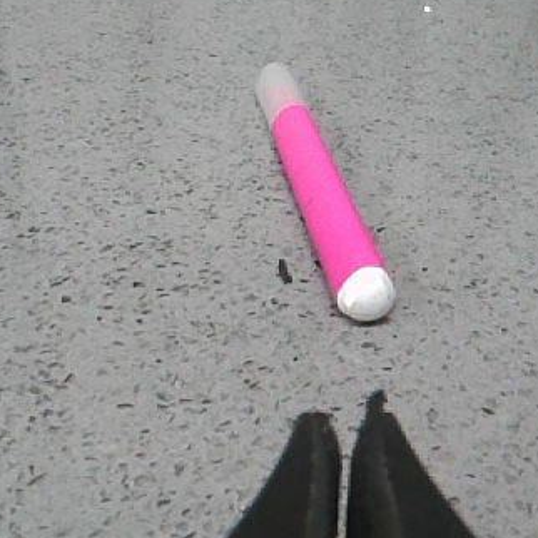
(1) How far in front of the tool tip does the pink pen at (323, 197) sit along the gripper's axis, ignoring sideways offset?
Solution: It's 0.128 m.
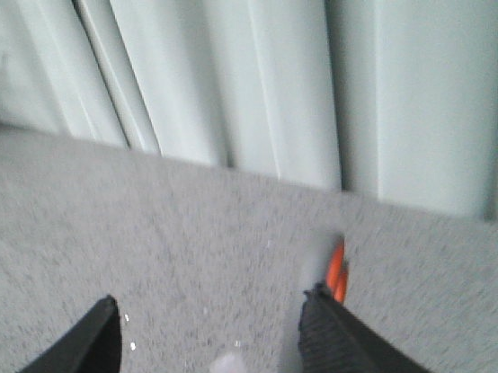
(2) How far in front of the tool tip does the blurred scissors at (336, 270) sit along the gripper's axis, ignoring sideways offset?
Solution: It's 0.046 m.
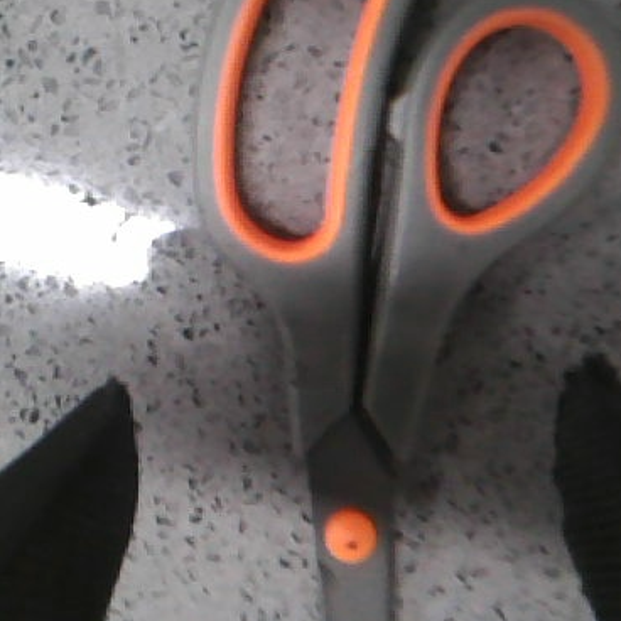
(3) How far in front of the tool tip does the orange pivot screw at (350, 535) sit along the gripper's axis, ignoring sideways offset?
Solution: It's 0.030 m.
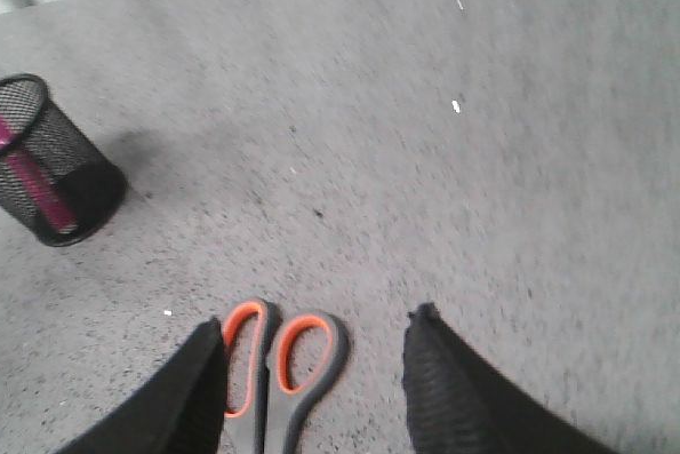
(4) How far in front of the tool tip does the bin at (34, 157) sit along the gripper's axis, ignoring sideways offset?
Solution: It's 0.268 m.
